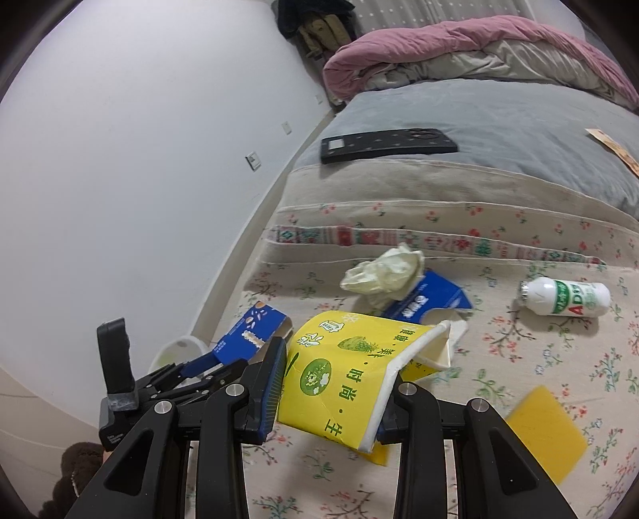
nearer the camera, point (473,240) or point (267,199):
point (473,240)
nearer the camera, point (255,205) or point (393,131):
point (393,131)
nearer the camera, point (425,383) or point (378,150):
point (425,383)
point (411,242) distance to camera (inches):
9
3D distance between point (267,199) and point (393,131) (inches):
40
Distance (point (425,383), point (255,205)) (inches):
44
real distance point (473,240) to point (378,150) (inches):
5
